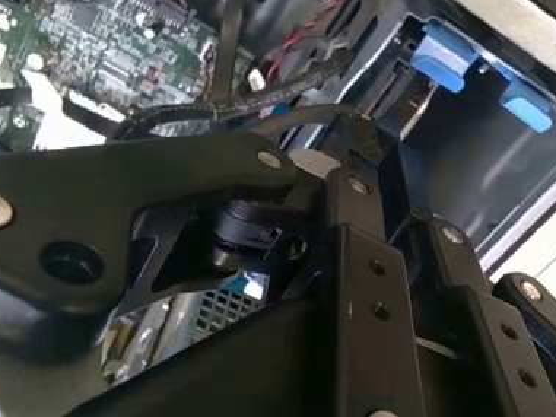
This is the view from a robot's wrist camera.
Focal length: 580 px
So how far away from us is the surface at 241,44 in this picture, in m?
0.315 meters.
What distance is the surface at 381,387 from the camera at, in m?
0.070 meters.
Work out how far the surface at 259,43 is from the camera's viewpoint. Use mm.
316 millimeters.
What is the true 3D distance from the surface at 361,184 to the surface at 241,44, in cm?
21.4 centimeters.
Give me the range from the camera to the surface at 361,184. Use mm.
122 millimeters.
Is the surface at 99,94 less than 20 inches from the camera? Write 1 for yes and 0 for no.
1
